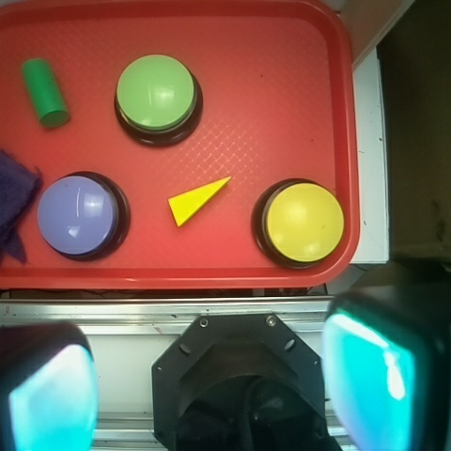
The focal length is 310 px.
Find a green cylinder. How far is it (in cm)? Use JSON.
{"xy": [44, 92], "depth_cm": 27.2}
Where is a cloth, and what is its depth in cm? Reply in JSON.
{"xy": [2, 205], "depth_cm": 28.2}
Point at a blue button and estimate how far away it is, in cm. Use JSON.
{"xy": [81, 214], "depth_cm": 25.6}
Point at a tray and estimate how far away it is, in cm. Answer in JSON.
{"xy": [301, 94], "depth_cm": 30.5}
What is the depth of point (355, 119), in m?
0.296
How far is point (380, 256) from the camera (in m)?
0.299
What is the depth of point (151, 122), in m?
0.263
